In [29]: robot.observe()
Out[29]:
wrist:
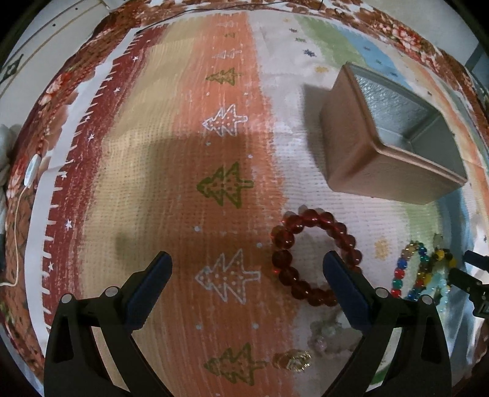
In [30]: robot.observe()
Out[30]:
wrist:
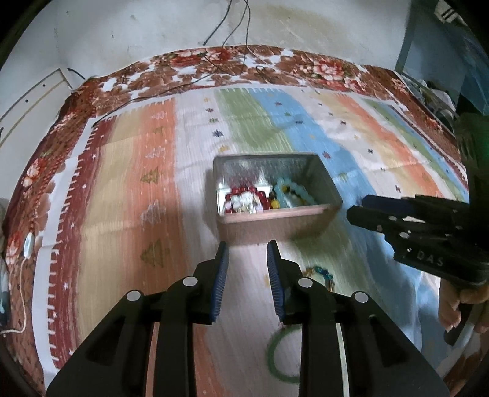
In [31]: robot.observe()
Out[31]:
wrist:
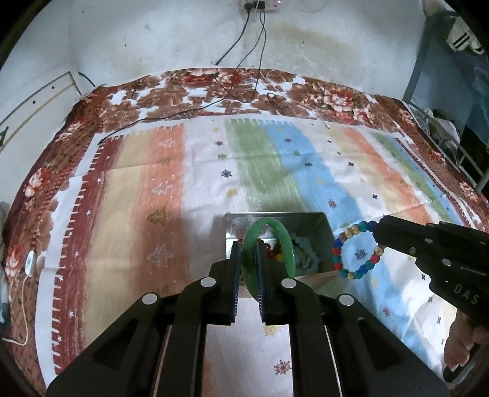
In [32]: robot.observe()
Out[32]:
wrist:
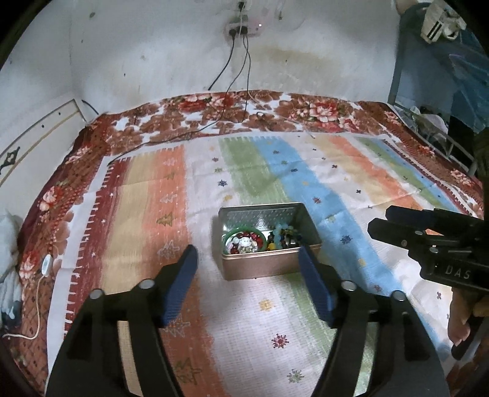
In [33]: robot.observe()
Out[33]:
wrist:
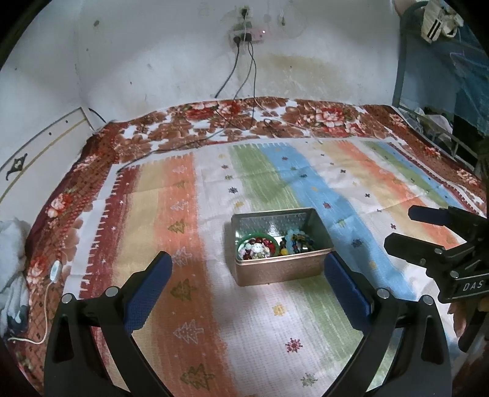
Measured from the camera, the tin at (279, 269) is 10 in away.
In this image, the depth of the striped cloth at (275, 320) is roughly 9 in.
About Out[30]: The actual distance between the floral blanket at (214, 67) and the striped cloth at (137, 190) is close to 25 in.
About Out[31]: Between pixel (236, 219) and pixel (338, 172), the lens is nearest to pixel (236, 219).
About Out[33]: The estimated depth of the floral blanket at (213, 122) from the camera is 31 in.
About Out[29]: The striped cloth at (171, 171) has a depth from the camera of 6 in.
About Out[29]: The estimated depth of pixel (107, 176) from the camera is 6 in.
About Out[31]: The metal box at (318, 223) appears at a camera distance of 10 in.
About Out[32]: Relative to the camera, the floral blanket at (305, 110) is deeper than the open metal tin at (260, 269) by 23 in.
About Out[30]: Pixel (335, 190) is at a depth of 8 in.
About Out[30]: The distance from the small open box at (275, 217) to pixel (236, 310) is 4 in.
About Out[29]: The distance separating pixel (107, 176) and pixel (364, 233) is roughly 10 in.
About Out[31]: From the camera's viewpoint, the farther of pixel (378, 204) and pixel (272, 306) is pixel (378, 204).
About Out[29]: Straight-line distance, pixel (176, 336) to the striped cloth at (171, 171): 5 in.
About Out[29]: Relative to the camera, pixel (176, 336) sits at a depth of 4 in.
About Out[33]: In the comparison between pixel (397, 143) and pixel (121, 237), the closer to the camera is pixel (121, 237).
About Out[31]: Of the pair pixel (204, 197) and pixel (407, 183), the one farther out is pixel (407, 183).
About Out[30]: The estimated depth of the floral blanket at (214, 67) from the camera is 24 in.
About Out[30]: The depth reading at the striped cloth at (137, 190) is 11 in.
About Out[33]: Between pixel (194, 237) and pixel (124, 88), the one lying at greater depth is pixel (124, 88).
